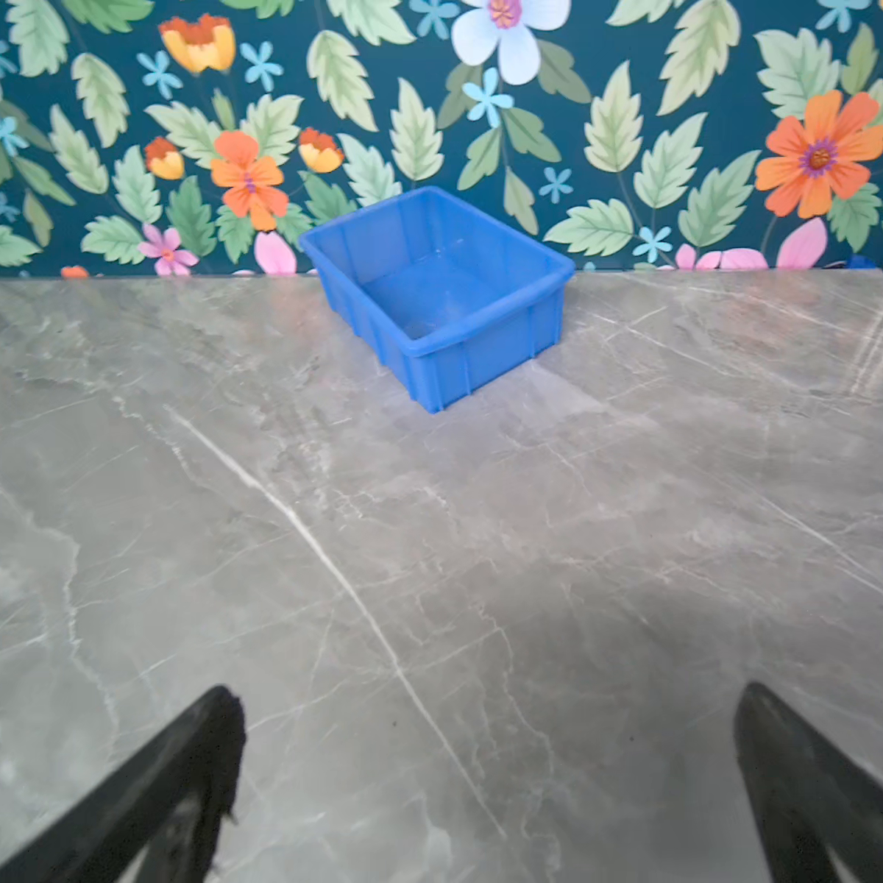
Distance from the jaw tips to the blue bin @ (442, 286) along the approach axis? Answer in cm. Digits only. 38.3
Looking down from my wrist, is the blue bin @ (442, 286) off to my left? True or false? true
